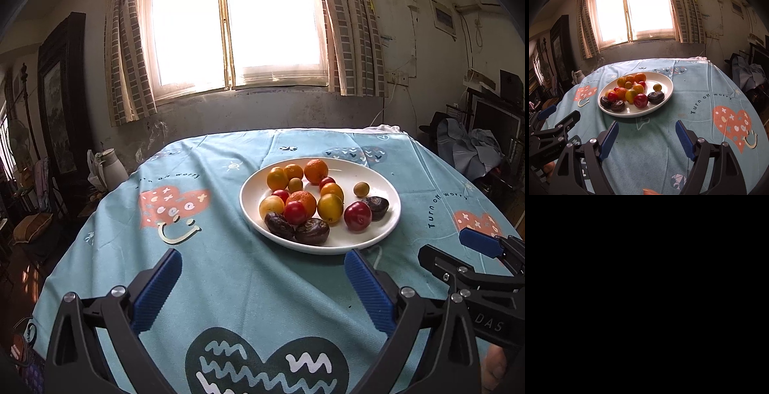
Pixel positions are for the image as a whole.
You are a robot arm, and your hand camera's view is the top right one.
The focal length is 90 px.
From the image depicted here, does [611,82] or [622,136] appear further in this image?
[611,82]

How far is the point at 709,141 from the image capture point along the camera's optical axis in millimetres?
144

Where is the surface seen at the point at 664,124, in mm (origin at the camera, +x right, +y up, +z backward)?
(38, -60, -205)

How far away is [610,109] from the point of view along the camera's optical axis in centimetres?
25.4

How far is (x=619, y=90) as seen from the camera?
277 millimetres

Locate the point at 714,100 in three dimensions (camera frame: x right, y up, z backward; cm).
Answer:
(19.5, -0.9, -22.1)

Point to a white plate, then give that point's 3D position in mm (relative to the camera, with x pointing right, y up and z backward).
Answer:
(664,81), at (60, 58, -332)

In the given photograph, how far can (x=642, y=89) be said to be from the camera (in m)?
0.290

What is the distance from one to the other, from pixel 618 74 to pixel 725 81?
0.516 meters

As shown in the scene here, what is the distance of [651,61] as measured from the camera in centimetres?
58.9

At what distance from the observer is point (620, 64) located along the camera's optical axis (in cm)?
64.9

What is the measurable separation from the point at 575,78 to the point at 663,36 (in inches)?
44.53

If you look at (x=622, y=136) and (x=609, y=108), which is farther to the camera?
(x=609, y=108)

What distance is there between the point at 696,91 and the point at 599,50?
1303 millimetres

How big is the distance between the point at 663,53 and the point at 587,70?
122.5 cm

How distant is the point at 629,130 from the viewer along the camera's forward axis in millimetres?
207

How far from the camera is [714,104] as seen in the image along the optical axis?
0.212 m

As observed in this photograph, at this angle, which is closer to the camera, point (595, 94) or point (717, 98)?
point (717, 98)
